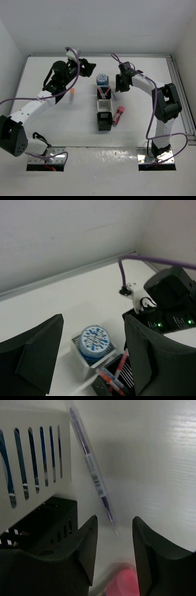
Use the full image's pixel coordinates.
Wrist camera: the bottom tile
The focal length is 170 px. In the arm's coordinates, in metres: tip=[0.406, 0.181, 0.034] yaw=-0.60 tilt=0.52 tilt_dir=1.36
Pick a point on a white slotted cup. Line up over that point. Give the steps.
White slotted cup: pixel (27, 462)
Going straight down, the gripper lands at: (124, 498)
Offset right in the picture ≈ -0.059 m
Offset up in the picture ≈ 0.052 m
Picture right, in the arm's axes = (cos(yaw), sin(yaw)) = (cos(-0.60), sin(-0.60)) = (0.825, -0.565)
Picture up, in the arm's axes = (-sin(yaw), cos(yaw)) = (0.565, 0.825)
Move = offset right × picture right + offset up × picture up = -0.059 × (0.825, -0.565) + 0.052 × (0.565, 0.825) = (-0.019, 0.076) m
New position = tip + move = (0.406, 0.181) + (-0.019, 0.076) = (0.387, 0.257) m
Distance to move = √((-0.019)² + 0.076²) = 0.078 m
Lined up before moving (within 0.02 m)? 0.078 ≥ 0.02, so no
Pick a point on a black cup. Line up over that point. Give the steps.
Black cup: pixel (47, 523)
Going straight down, the gripper lands at: (124, 498)
Offset right in the picture ≈ -0.064 m
Offset up in the picture ≈ -0.009 m
Picture right, in the arm's axes = (cos(yaw), sin(yaw)) = (cos(-0.60), sin(-0.60)) = (0.825, -0.565)
Picture up, in the arm's axes = (-sin(yaw), cos(yaw)) = (0.565, 0.825)
Move = offset right × picture right + offset up × picture up = -0.064 × (0.825, -0.565) + (-0.009) × (0.565, 0.825) = (-0.058, 0.029) m
New position = tip + move = (0.406, 0.181) + (-0.058, 0.029) = (0.348, 0.210) m
Distance to move = √((-0.058)² + 0.029²) = 0.065 m
Lined up before moving (within 0.02 m)? 0.065 ≥ 0.02, so no
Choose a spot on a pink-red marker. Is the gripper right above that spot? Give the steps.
Pink-red marker: pixel (122, 585)
Going straight down, the gripper lands at: (124, 498)
Offset right in the picture ≈ 0.002 m
Offset up in the picture ≈ -0.103 m
Picture right, in the arm's axes = (cos(yaw), sin(yaw)) = (cos(-0.60), sin(-0.60)) = (0.825, -0.565)
Picture up, in the arm's axes = (-sin(yaw), cos(yaw)) = (0.565, 0.825)
Move = offset right × picture right + offset up × picture up = 0.002 × (0.825, -0.565) + (-0.103) × (0.565, 0.825) = (-0.057, -0.086) m
New position = tip + move = (0.406, 0.181) + (-0.057, -0.086) = (0.349, 0.095) m
Distance to move = √((-0.057)² + (-0.086)²) = 0.103 m
Lined up (within 0.02 m)? 0.103 ≥ 0.02, so no
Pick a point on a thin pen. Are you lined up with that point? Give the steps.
Thin pen: pixel (89, 464)
Going straight down, the gripper lands at: (124, 498)
Offset right in the picture ≈ -0.037 m
Offset up in the picture ≈ 0.038 m
Picture right, in the arm's axes = (cos(yaw), sin(yaw)) = (cos(-0.60), sin(-0.60)) = (0.825, -0.565)
Picture up, in the arm's axes = (-sin(yaw), cos(yaw)) = (0.565, 0.825)
Move = offset right × picture right + offset up × picture up = -0.037 × (0.825, -0.565) + 0.038 × (0.565, 0.825) = (-0.009, 0.052) m
New position = tip + move = (0.406, 0.181) + (-0.009, 0.052) = (0.397, 0.233) m
Distance to move = √((-0.009)² + 0.052²) = 0.053 m
Lined up (within 0.02 m)? 0.053 ≥ 0.02, so no
